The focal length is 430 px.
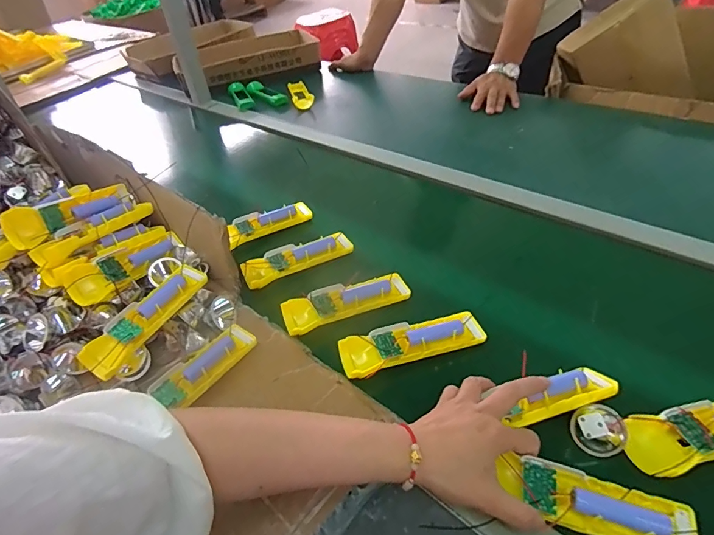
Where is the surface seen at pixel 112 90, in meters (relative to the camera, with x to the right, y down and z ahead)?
(-0.724, -0.523, 1.196)

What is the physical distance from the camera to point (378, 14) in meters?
1.020

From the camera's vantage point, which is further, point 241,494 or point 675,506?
point 675,506

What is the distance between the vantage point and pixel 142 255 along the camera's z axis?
50.6 centimetres

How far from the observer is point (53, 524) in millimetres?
191

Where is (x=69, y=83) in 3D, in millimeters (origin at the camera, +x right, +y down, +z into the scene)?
(-826, -529, 1148)

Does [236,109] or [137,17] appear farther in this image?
[137,17]

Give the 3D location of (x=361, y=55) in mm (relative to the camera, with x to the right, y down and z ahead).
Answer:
(8, -530, 1073)

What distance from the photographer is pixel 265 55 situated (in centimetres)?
106.0

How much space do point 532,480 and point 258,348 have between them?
295mm

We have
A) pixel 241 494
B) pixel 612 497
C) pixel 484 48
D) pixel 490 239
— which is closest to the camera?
pixel 241 494

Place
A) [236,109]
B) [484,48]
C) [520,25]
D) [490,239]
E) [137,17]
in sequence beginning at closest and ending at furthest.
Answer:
[490,239], [520,25], [236,109], [484,48], [137,17]

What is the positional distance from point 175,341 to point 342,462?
0.911ft

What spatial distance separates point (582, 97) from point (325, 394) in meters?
0.787

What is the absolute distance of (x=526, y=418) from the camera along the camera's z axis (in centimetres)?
39.9

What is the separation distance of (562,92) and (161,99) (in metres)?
0.994

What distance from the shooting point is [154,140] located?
4.441ft

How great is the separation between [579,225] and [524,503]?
0.405 m

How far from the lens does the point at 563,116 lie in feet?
2.796

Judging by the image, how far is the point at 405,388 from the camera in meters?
0.483

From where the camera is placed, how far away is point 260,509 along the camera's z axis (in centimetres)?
36.5

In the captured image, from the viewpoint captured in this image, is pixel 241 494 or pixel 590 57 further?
pixel 590 57

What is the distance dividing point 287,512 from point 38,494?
22.0 centimetres
